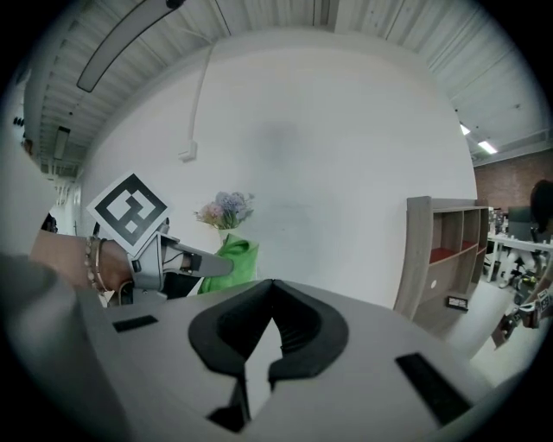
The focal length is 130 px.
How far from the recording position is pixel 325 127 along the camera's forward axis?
470mm

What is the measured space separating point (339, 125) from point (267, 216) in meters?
0.502

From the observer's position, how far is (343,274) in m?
0.481

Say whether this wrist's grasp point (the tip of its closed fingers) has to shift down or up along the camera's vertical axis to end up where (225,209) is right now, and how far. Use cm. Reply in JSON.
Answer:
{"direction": "up", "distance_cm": 7.6}

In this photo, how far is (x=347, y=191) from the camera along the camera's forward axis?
0.472m

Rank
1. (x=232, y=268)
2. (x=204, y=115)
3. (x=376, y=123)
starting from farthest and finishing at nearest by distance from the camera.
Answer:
(x=204, y=115) → (x=376, y=123) → (x=232, y=268)

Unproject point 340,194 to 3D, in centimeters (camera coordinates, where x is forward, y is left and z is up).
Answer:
(47.6, -26.4, 8.9)

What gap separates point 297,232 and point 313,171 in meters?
0.249

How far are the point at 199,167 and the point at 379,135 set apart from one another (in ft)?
2.803

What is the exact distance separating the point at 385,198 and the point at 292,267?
0.490 m

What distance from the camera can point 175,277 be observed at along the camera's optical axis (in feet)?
0.416

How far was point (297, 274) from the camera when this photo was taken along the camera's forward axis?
19.86 inches

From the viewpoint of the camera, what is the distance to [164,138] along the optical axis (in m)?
0.580

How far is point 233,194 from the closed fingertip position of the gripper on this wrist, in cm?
33.4

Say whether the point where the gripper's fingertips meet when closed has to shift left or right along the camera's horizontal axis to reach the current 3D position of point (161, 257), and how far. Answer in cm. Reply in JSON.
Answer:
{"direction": "left", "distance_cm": 10.5}

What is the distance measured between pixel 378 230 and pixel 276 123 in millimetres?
632

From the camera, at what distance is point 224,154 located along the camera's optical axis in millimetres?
530

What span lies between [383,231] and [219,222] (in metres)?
0.632

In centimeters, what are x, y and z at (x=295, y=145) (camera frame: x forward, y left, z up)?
(49.0, -8.8, 29.4)

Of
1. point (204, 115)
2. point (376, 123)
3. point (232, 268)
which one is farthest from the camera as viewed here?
point (204, 115)

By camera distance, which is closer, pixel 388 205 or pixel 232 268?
pixel 232 268

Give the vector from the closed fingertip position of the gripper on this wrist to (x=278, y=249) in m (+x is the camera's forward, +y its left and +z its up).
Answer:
(0.406, -0.027, -0.074)

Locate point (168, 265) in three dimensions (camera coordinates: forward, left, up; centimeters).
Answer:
(11.1, 11.2, -5.1)

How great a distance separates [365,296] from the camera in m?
0.469

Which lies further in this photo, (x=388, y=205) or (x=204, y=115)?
(x=204, y=115)

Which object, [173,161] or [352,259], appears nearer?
[352,259]

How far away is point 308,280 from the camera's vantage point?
1.637 ft
